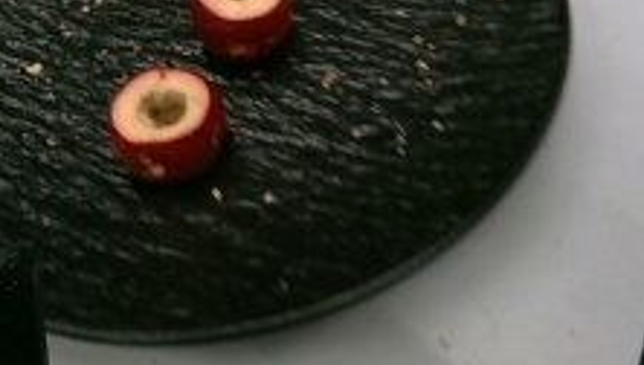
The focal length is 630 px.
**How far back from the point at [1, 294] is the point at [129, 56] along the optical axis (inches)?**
4.8

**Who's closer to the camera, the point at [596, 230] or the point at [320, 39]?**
point at [596, 230]

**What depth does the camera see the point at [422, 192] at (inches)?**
6.1

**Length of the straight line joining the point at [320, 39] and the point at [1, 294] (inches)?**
5.5

